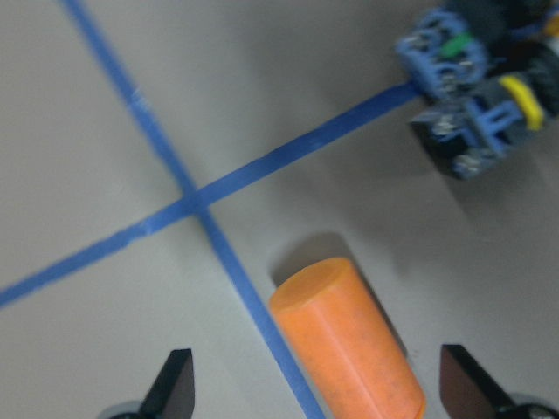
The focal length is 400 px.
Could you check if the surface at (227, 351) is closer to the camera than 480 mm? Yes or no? yes
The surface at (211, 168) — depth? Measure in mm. 209 mm
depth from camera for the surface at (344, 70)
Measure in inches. 7.7 in
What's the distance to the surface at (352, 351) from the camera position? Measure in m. 0.177 m
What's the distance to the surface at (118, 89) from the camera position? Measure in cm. 20.4 cm
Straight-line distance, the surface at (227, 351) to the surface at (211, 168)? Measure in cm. 10.4 cm
